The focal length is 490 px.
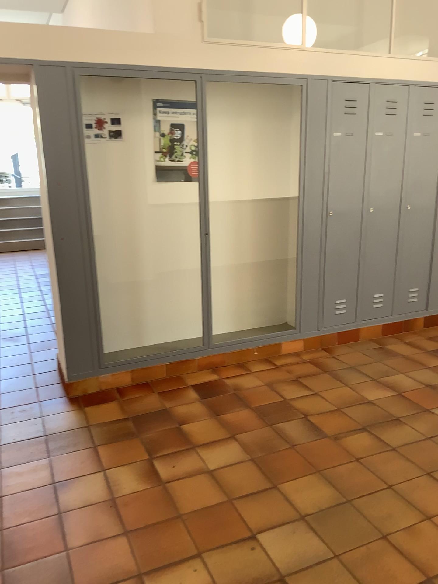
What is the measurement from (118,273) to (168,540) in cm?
212

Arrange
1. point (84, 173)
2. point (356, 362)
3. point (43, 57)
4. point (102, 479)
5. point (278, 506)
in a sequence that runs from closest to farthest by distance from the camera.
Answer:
point (278, 506)
point (102, 479)
point (43, 57)
point (84, 173)
point (356, 362)

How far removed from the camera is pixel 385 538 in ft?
6.86

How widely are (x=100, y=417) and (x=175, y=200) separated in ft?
5.67

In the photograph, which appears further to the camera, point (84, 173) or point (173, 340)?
point (173, 340)

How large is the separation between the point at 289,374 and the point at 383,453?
3.68 feet

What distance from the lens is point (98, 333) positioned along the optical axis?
3.52 metres

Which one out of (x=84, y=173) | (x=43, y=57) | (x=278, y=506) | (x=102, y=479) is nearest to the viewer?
(x=278, y=506)

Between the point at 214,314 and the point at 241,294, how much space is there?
31 cm

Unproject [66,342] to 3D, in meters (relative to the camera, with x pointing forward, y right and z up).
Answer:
(3.39, -1.06, -0.39)

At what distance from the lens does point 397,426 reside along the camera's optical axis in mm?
2959

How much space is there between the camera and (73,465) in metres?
2.63

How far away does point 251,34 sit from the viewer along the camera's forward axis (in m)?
3.77

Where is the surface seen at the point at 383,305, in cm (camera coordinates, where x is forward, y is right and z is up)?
(448, 152, -19)

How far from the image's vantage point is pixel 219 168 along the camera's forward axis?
3.91 meters

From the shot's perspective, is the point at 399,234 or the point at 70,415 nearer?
the point at 70,415

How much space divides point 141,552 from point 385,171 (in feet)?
11.3

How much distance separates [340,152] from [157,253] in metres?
1.67

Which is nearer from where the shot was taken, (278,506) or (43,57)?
(278,506)

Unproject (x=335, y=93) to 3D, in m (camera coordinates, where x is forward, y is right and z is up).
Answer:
(3.78, 0.91, 1.49)

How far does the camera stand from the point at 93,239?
359cm

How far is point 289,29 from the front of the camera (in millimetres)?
3539

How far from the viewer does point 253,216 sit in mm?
4145
